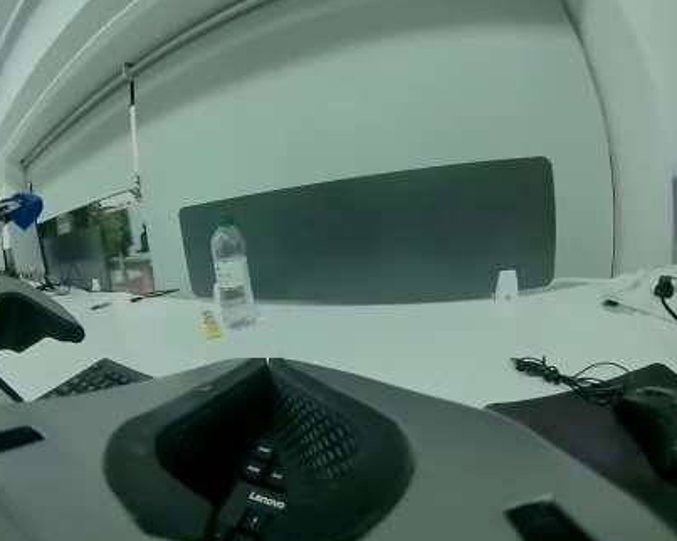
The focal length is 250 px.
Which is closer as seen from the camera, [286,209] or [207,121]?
[286,209]

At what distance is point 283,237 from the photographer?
0.494 meters

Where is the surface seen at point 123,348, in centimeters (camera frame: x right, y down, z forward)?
(-37.1, 15.7, 34.9)

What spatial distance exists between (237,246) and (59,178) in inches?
69.55

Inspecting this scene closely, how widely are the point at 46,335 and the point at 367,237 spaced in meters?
0.480

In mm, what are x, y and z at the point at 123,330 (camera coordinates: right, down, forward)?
(-443, 146, 417)

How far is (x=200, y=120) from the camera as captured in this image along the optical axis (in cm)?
72.7

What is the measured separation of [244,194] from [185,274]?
1.427 ft

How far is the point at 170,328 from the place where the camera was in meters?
0.441

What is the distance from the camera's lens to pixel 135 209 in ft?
2.882

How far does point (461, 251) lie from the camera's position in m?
0.454

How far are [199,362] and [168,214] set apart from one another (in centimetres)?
78.8

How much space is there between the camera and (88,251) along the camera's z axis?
620 millimetres

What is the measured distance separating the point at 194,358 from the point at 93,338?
27.4cm

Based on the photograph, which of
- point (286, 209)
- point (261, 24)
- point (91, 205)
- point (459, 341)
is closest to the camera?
point (459, 341)

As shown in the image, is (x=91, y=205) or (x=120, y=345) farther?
(x=91, y=205)

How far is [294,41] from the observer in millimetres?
611

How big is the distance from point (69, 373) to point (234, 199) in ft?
1.476

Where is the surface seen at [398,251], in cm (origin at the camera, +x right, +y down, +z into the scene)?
(11.0, -3.4, 47.0)

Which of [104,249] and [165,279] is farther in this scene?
[165,279]

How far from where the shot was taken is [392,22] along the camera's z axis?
0.561 m

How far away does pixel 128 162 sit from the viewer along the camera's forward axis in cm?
82.2

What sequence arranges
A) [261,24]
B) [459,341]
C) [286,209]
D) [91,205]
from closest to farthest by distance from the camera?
1. [459,341]
2. [286,209]
3. [261,24]
4. [91,205]
